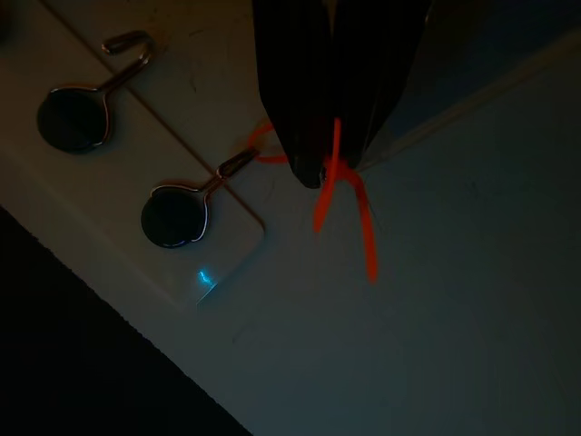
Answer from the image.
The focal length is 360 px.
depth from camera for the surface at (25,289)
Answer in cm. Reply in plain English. The depth of the surface at (25,289) is 13.0 cm.
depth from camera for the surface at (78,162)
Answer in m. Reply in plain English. The surface at (78,162) sits 0.125 m from the camera.
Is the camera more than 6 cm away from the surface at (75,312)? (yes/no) Yes
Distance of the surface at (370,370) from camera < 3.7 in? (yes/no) No
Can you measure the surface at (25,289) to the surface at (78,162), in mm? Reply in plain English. The straight-line distance between the surface at (25,289) and the surface at (78,162) is 51 mm.
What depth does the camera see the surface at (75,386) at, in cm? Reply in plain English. The depth of the surface at (75,386) is 13.6 cm.
